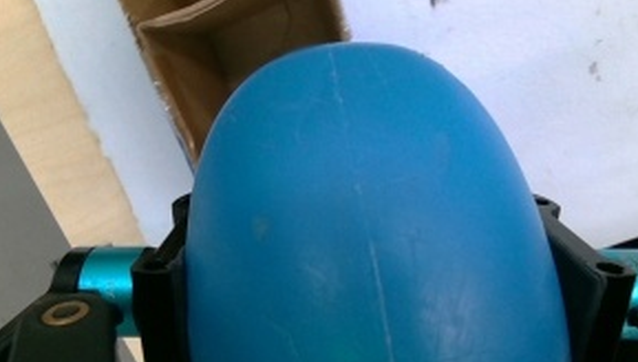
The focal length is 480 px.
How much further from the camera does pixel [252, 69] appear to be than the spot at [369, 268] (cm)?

33.8

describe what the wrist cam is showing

A large rounded blue object sits between black gripper jaws with teal parts, with an open cardboard box and a white surface behind it.

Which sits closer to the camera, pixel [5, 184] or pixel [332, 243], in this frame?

pixel [332, 243]

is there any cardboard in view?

Yes, behind the gripper.

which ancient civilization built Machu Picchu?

The Inca

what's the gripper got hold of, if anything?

It's holding a smooth, rounded blue object between its black jaws.

